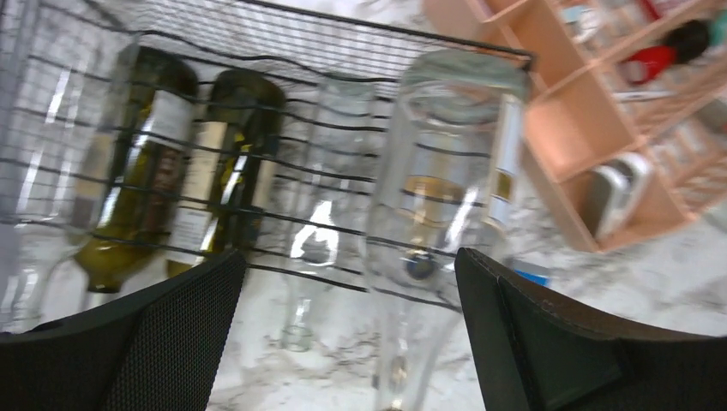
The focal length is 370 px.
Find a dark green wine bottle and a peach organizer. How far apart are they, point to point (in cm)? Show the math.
Dark green wine bottle: pixel (228, 181), depth ≈ 31.9 cm
Peach organizer: pixel (584, 128), depth ≈ 36.9 cm
Difference in the image plane ≈ 34.2 cm
Depth difference = 36.9 − 31.9 = 5.0 cm
Distance = √(difference in the image plane² + depth difference²) = √(34.2² + 5.0²) = 34.6 cm
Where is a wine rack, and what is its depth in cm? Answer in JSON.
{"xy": [64, 36], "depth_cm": 30.3}
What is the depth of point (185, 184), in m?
0.325
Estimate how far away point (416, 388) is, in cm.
39.1
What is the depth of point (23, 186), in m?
0.281
